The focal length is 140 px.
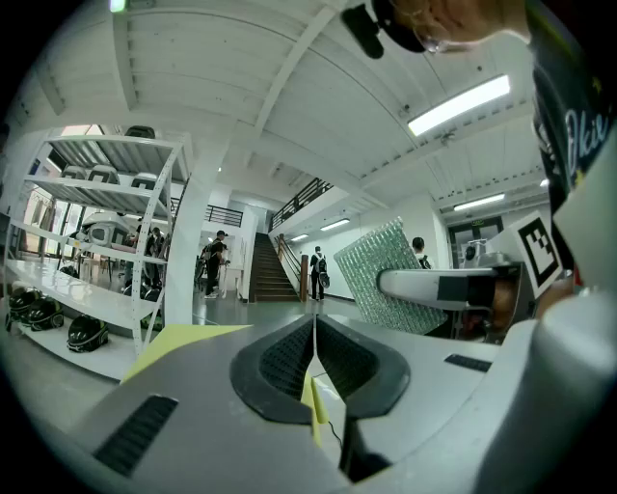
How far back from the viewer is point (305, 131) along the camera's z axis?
1727mm

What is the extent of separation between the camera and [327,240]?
5.320 m

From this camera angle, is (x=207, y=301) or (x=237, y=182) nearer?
(x=207, y=301)

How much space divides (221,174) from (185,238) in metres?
7.086

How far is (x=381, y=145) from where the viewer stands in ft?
5.952

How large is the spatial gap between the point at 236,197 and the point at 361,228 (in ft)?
21.662

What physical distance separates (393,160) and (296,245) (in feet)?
15.946

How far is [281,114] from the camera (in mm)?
1453

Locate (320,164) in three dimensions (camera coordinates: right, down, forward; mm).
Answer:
(135, -1321, 2204)

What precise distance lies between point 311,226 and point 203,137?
168.10 inches

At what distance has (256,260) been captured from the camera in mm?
3439

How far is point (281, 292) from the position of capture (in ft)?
12.754

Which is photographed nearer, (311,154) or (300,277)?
(311,154)

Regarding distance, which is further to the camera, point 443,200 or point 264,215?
point 264,215

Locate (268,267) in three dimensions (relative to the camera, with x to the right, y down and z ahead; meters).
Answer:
(-1.462, 0.758, 4.720)

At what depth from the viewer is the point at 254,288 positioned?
325.7 cm

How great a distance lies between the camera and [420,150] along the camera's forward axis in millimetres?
1638
